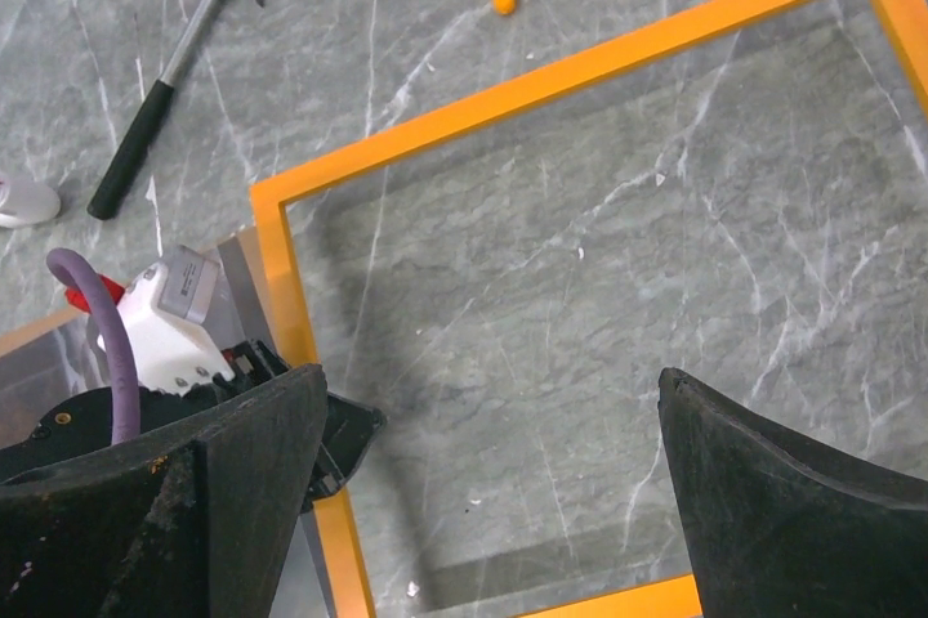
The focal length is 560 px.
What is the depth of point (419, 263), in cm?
41.3
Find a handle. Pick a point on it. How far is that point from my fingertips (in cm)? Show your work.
Where the fingertips would meet: at (489, 376), depth ≈ 14.9 cm
Handle: at (126, 161), depth ≈ 46.2 cm
Forward = object depth − fingertip depth = 46.2 − 14.9 = 31.3 cm
Right of the fingertips ≈ -31.5 cm
Down from the fingertips ≈ -14.0 cm
Straight-line distance = √(forward² + right² + down²) = √(31.3² + (-31.5)² + (-14.0)²) = 46.6 cm
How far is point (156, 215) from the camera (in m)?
0.465
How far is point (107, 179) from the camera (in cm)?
46.2
